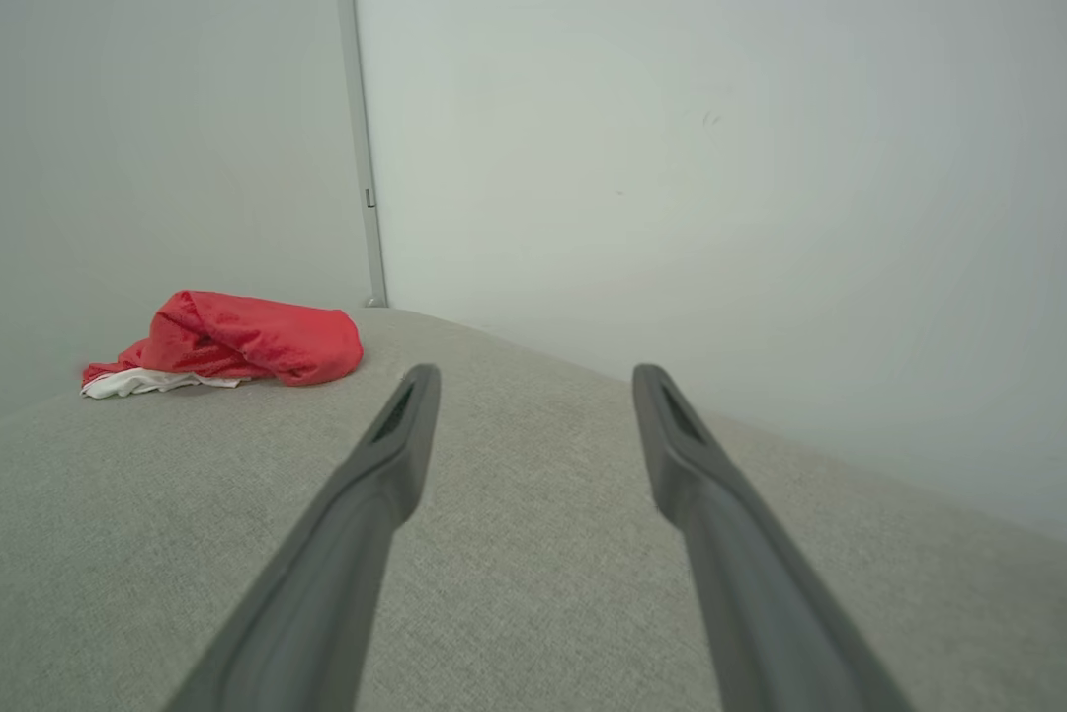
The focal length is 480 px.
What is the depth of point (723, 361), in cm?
61.2
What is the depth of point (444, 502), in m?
0.302
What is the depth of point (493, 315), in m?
0.855
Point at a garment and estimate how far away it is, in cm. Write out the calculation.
Pixel: (221, 334)
Endpoints: (222, 294), (222, 378)
Apparent size = 378 - 294 = 84 px
Actual size ~ 7.7 cm
Distance from the camera = focal length * actual size / apparent size = 480 * 7.7 / 84 = 44.0 cm
